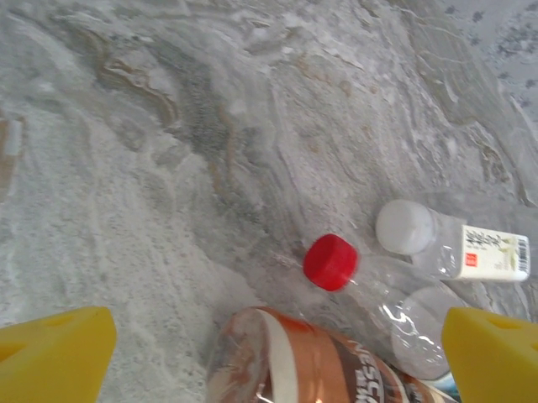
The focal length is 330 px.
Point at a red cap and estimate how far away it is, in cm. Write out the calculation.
Pixel: (330, 262)
Edges: (316, 285), (345, 241)
Size in the image = √((345 - 316)² + (285 - 241)²) = 53 px
Physical size ≈ 3.1 cm
Distance from the camera = focal length × physical size / size in the image = 330 × 3.1 / 53 = 19.3 cm
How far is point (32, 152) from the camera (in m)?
0.17
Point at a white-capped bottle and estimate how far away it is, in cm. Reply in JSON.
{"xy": [454, 248], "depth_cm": 23.6}
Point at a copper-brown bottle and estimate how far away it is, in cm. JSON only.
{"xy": [311, 361], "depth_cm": 14.9}
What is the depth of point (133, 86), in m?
0.20
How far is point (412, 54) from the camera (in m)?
0.35
